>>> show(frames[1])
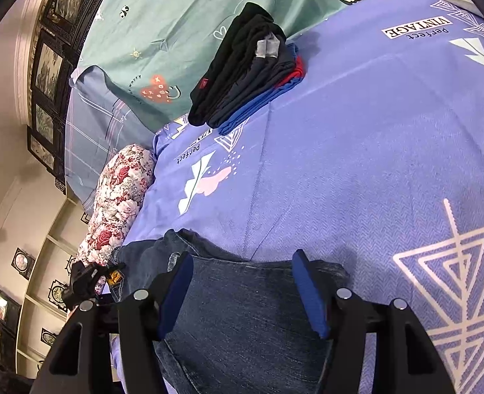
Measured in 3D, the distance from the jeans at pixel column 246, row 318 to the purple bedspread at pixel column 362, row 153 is 17.9 cm.
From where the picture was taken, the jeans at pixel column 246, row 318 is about 14.4 cm away.
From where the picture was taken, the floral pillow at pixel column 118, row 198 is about 68.3 cm away.
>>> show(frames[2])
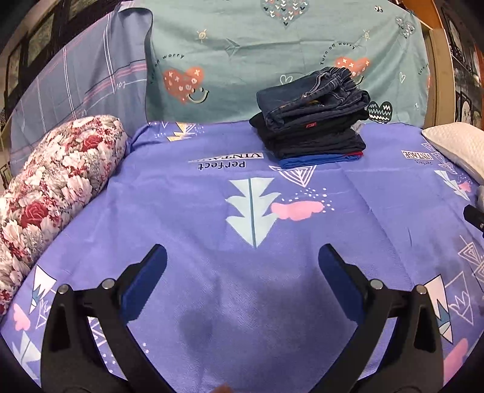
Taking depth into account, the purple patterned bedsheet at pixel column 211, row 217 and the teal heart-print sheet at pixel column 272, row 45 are 55.1 cm apart.
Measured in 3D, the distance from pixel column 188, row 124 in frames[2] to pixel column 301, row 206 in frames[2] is 48.4 cm.
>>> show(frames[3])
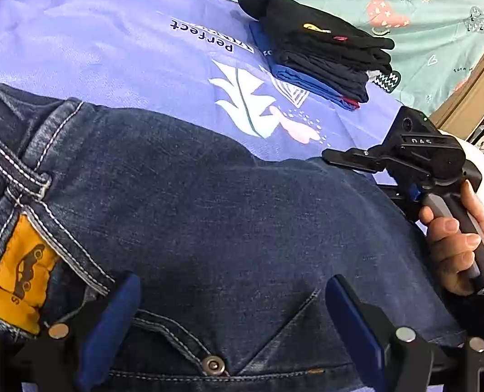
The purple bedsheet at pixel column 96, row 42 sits 24.7 cm from the camera.
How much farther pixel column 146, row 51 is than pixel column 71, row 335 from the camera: 21.9 cm.
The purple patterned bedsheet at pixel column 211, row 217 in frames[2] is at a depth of 29.0 cm.
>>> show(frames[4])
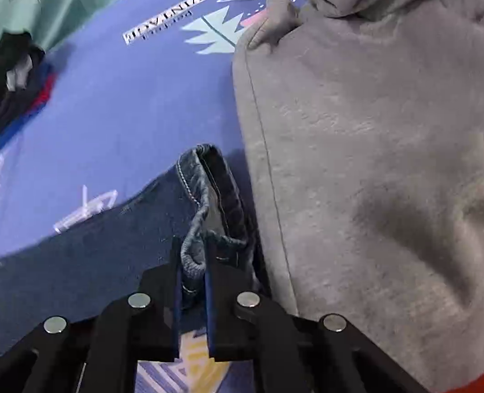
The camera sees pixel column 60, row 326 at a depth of 6.0 cm.
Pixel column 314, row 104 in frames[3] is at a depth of 43.6 cm.
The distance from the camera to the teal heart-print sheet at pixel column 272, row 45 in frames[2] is 45.1 cm.
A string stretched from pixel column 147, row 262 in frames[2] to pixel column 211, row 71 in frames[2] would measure 59.8 cm.
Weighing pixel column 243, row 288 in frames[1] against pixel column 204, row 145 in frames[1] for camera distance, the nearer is pixel column 243, row 288 in frames[1].
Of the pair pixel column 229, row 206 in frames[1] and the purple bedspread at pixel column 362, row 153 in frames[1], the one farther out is pixel column 229, row 206 in frames[1].
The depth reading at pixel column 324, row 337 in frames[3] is 12.0 cm.
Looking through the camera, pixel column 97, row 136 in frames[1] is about 87.2 cm away.
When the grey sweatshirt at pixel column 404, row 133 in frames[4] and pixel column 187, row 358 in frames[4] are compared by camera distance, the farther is the grey sweatshirt at pixel column 404, row 133 in frames[4].
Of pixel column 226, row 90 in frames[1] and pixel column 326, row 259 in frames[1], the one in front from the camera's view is pixel column 326, row 259 in frames[1].
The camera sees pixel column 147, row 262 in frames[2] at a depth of 8.1 cm.
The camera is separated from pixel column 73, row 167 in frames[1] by 117.8 cm.
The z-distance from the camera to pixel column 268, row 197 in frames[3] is 15.1 cm.
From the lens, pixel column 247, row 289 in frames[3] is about 12.0 cm away.
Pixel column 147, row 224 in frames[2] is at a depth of 28.6 cm.
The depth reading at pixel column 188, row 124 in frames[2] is 59.1 cm.
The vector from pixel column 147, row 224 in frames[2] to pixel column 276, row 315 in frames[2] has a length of 24.5 cm.
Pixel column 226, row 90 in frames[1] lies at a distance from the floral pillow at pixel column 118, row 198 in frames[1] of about 59.5 cm.
